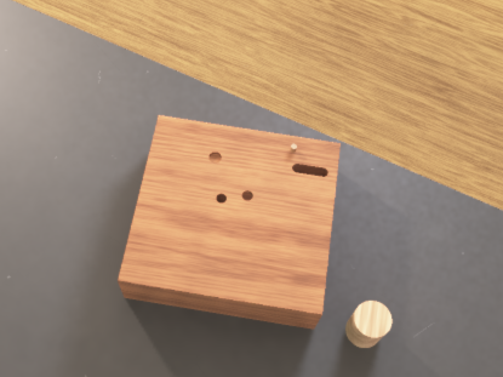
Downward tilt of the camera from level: 63°
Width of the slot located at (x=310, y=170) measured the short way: 0.010 m
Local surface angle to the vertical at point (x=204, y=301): 1°
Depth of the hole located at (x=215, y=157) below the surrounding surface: 0.004 m
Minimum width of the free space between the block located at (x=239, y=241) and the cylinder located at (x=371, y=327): 0.031 m
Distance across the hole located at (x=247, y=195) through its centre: 0.011 m
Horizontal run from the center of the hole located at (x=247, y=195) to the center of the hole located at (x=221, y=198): 0.026 m
